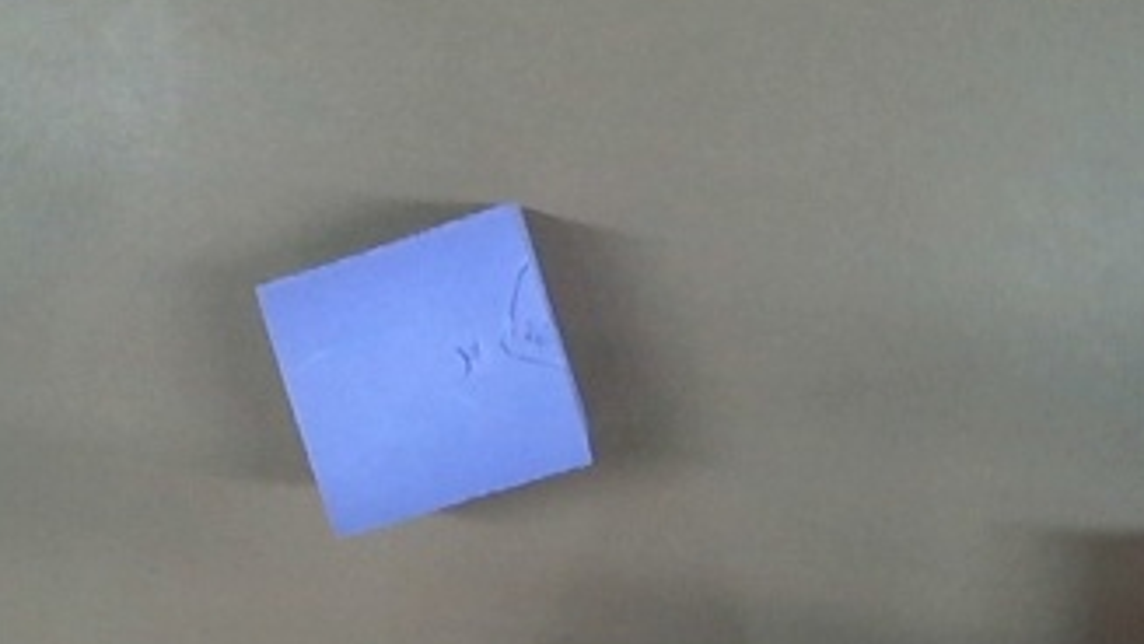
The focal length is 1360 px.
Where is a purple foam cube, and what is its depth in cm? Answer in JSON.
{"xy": [421, 348], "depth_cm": 29.9}
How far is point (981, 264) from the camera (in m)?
0.340
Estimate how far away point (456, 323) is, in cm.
29.7
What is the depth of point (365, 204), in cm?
35.7
